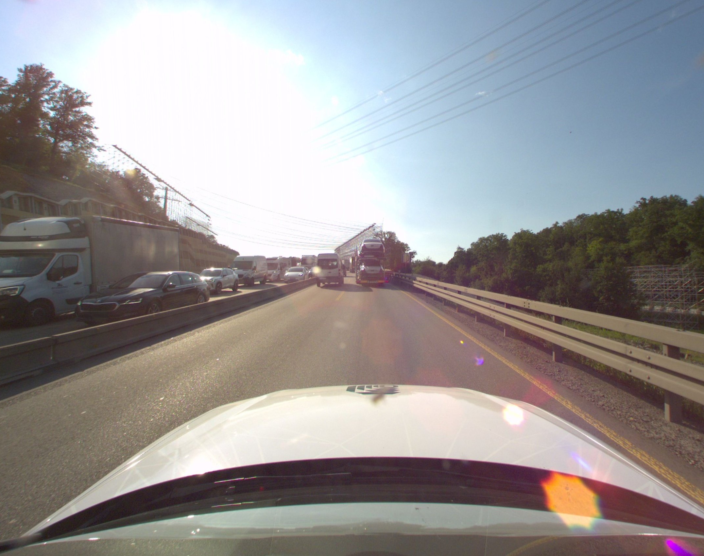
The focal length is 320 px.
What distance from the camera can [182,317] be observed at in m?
8.73

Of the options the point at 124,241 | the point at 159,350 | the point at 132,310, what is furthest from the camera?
the point at 124,241

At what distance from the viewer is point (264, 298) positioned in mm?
15235

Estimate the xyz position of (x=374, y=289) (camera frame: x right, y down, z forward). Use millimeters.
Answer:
(1561, 723, 21480)

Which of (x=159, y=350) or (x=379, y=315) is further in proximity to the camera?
(x=379, y=315)

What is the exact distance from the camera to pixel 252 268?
26.8m

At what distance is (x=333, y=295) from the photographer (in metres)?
17.3

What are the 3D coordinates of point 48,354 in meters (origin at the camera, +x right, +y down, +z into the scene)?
(-4.61, 1.15, 5.15)

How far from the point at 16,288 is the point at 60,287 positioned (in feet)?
3.60

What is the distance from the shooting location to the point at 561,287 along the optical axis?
2659 inches

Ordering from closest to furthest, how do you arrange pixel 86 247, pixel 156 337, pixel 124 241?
pixel 156 337
pixel 86 247
pixel 124 241

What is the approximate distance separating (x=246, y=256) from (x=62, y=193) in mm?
75127

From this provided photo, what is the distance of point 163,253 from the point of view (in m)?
14.5

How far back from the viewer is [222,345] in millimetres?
6484

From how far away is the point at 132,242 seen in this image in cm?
1259

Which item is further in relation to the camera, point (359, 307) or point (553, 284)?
point (553, 284)

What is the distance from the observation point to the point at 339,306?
41.0 ft

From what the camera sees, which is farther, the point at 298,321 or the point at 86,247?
the point at 86,247

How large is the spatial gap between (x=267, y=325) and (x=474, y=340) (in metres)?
5.22

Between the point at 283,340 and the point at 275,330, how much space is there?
1167 millimetres

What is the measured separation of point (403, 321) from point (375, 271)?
1551cm

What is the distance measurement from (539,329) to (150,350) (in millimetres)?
6970

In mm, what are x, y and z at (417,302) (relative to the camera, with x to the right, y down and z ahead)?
(2793, 1033, 13389)
